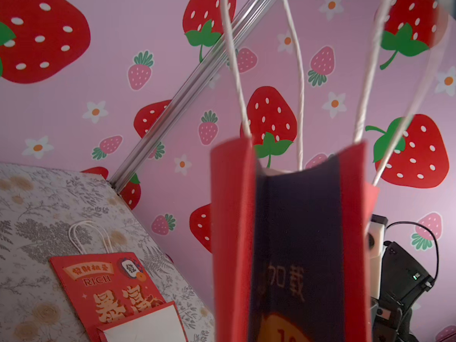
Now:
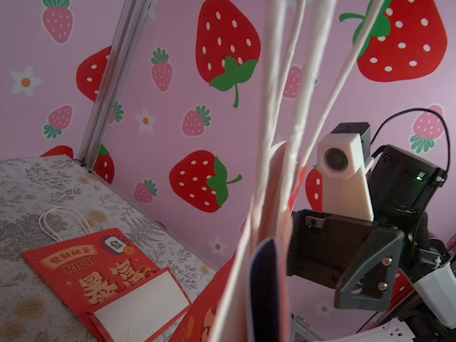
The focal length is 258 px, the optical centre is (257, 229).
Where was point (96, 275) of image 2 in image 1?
[109, 294]
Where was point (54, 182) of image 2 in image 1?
[88, 197]
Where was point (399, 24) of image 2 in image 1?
[412, 144]
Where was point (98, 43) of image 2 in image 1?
[162, 96]
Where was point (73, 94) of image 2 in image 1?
[127, 128]
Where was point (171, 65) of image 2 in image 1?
[218, 126]
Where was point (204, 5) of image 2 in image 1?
[257, 90]
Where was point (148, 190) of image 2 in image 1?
[166, 223]
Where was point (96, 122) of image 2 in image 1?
[138, 155]
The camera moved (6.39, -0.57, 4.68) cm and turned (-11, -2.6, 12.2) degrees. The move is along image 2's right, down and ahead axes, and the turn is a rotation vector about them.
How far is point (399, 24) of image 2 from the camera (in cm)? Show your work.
Same point in image 1: (412, 144)
Lens distortion: small, but non-square pixels can throw off triangulation
Depth by eye ≈ 51.5 cm
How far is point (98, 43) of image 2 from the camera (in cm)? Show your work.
Same point in image 1: (162, 96)
Lens distortion: small, but non-square pixels can throw off triangulation
Depth by eye ≈ 61.6 cm
